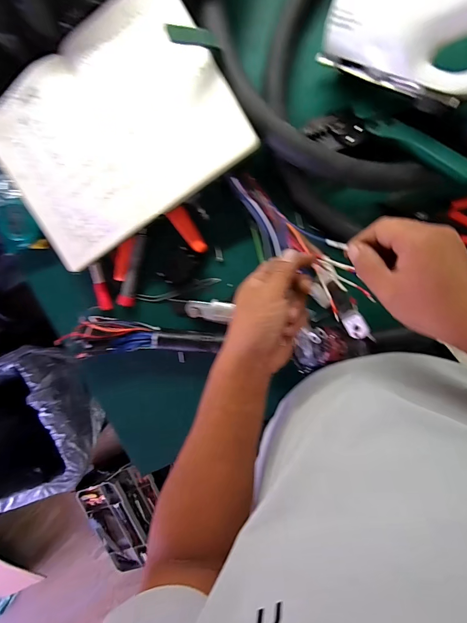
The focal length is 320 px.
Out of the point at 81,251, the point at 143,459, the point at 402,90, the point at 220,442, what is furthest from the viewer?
the point at 143,459

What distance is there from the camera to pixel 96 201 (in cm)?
40.8

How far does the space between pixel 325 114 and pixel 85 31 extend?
29.3cm

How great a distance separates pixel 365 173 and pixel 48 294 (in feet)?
1.52

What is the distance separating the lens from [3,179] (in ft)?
1.39

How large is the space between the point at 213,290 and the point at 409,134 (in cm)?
29.9

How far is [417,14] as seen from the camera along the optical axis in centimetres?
31.0

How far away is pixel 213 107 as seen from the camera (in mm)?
370

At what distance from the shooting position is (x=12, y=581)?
1.46 meters

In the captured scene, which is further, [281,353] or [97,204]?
[97,204]

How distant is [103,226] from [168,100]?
16.6 centimetres

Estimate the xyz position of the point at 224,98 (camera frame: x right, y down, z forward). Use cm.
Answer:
(-1.0, -23.4, 36.7)

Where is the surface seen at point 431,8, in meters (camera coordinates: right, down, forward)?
(0.181, -0.275, 0.303)

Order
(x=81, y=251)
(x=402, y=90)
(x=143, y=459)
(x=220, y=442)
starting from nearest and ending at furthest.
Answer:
(x=220, y=442), (x=402, y=90), (x=81, y=251), (x=143, y=459)

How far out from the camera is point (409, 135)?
0.38 m

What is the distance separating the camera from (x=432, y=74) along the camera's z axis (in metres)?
0.33

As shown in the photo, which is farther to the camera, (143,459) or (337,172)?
(143,459)

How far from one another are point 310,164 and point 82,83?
0.28 metres

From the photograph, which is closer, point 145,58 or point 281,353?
point 281,353

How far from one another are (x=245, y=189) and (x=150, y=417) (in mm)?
395

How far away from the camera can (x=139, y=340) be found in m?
0.44

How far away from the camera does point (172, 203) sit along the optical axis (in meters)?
0.40

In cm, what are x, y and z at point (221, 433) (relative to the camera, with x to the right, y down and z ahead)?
(-1.1, 11.7, 30.4)
